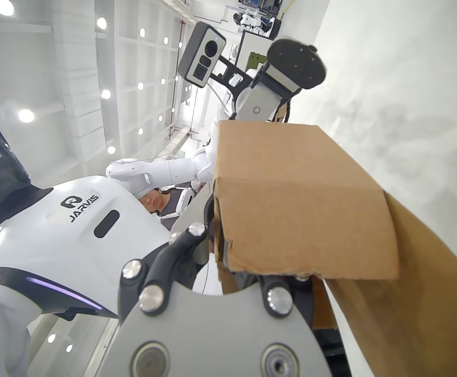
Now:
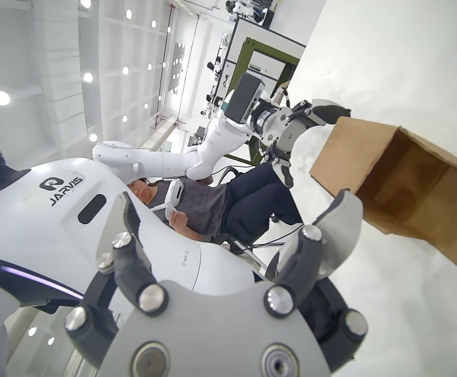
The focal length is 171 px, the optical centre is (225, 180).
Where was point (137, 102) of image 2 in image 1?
[152, 115]
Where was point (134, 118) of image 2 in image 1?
[149, 130]
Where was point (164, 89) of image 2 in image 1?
[177, 101]
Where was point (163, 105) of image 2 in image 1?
[176, 116]
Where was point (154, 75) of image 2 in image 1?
[167, 89]
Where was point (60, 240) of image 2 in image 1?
[78, 254]
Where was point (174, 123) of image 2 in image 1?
[187, 133]
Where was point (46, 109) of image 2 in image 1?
[68, 124]
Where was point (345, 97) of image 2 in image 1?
[344, 110]
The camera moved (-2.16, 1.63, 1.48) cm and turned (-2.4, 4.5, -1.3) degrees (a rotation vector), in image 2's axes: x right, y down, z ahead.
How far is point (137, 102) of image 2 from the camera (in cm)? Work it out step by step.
Same point in image 1: (152, 115)
Lens distortion: small
Corrected for the turn = (152, 115) rotated by (2.4, -4.5, 1.3) degrees = (136, 102)
Shift in x = 136 − 137 = -1 px, too small to triangulate
Estimated depth ≈ 574.3 cm
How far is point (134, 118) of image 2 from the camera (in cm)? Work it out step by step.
Same point in image 1: (149, 130)
Lens distortion: small
Corrected for the turn = (149, 130) rotated by (2.4, -4.5, 1.3) degrees = (132, 118)
Shift in x = 132 − 134 = -2 px, too small to triangulate
Estimated depth ≈ 587.1 cm
